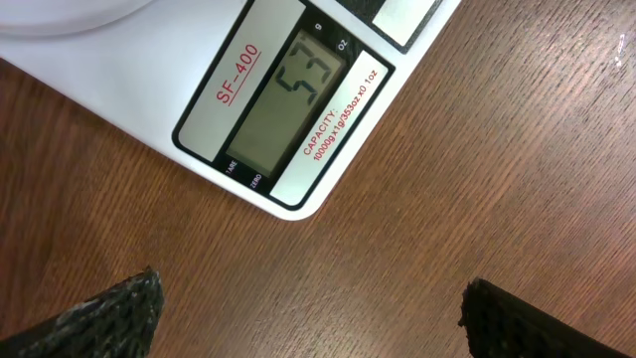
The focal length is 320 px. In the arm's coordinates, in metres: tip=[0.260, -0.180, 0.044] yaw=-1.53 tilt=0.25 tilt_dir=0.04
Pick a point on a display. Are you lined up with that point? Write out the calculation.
Display: at (305, 76)
Going straight down, the gripper lands at: (317, 228)
Error right in the picture ≈ -0.004 m
Error up in the picture ≈ 0.065 m
Picture right, in the arm's axes = (cos(yaw), sin(yaw)) = (cos(-1.53), sin(-1.53)) = (0.041, -0.999)
Picture up, in the arm's axes = (-sin(yaw), cos(yaw)) = (0.999, 0.041)
Move = error right × picture right + error up × picture up = -0.004 × (0.041, -0.999) + 0.065 × (0.999, 0.041) = (0.065, 0.007) m
Goal = tip + move = (0.260, -0.180) + (0.065, 0.007) = (0.325, -0.173) m
Distance to move = √(0.065² + 0.007²) = 0.065 m
Lined up (within 0.02 m)? 0.065 ≥ 0.02, so no
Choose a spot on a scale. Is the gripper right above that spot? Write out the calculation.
Scale: at (250, 85)
Going straight down, the gripper lands at: (317, 228)
Error right in the picture ≈ -0.023 m
Error up in the picture ≈ 0.062 m
Picture right, in the arm's axes = (cos(yaw), sin(yaw)) = (cos(-1.53), sin(-1.53)) = (0.041, -0.999)
Picture up, in the arm's axes = (-sin(yaw), cos(yaw)) = (0.999, 0.041)
Move = error right × picture right + error up × picture up = -0.023 × (0.041, -0.999) + 0.062 × (0.999, 0.041) = (0.061, 0.026) m
Goal = tip + move = (0.260, -0.180) + (0.061, 0.026) = (0.321, -0.154) m
Distance to move = √(0.061² + 0.026²) = 0.066 m
Lined up (within 0.02 m)? 0.066 ≥ 0.02, so no
